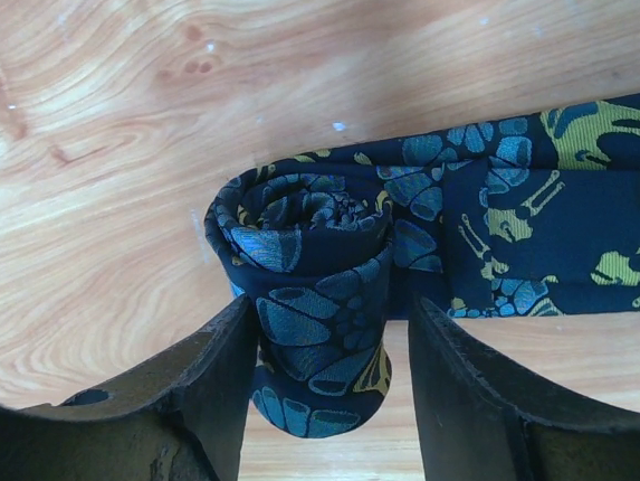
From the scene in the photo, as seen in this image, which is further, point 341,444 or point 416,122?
point 341,444

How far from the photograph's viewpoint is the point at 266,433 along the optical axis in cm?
21.5

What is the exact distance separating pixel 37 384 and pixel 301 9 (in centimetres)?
22.3

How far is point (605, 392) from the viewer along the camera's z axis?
0.533 ft

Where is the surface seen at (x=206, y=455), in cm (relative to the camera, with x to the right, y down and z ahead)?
(-2.0, 3.8, 8.6)

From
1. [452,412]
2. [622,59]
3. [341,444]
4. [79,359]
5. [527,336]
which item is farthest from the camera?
[79,359]

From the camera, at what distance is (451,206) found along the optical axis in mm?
146

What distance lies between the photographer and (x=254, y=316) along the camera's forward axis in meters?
0.133

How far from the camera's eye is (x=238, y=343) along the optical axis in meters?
0.114

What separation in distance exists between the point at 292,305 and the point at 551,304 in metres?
0.083

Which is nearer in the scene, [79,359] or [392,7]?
[392,7]

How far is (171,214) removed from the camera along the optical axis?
19.1 cm

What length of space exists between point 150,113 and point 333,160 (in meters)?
0.072

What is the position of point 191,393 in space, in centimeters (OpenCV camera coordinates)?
(-2.1, 2.5, 7.9)

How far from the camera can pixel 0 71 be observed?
19.2 cm

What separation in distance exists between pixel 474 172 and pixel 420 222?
0.073 ft

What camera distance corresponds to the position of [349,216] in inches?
5.55

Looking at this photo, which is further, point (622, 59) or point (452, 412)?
point (622, 59)

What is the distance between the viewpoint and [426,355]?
0.381ft

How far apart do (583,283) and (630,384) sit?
4.8 centimetres

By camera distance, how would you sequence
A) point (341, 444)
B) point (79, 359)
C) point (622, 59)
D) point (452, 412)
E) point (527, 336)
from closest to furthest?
point (452, 412) → point (622, 59) → point (527, 336) → point (341, 444) → point (79, 359)

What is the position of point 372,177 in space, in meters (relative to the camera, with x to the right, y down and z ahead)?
(0.017, -0.020, 0.154)

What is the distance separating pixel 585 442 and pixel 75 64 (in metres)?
0.198
